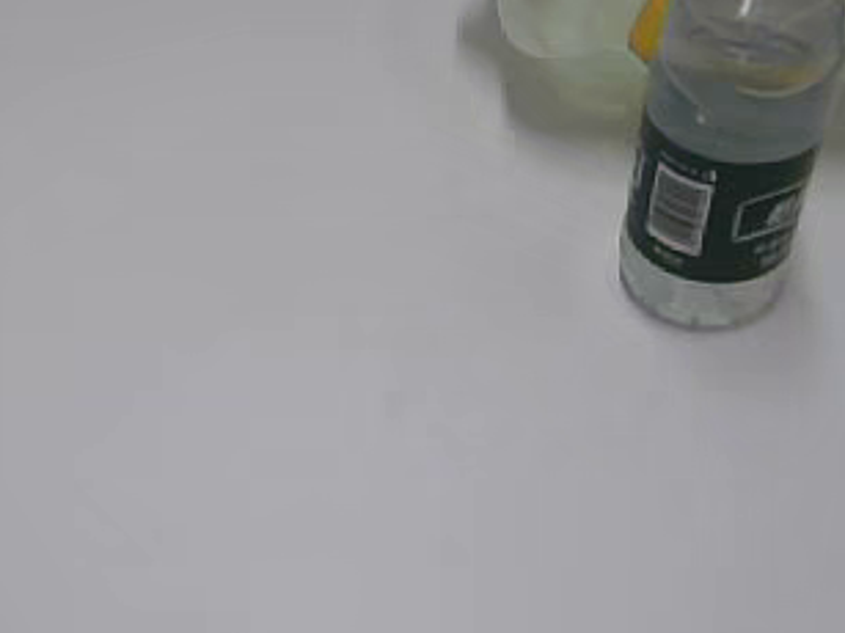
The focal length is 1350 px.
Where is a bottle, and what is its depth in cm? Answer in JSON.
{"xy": [752, 42], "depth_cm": 39.8}
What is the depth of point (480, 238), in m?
0.510
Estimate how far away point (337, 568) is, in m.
0.410
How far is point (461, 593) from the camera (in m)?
0.404
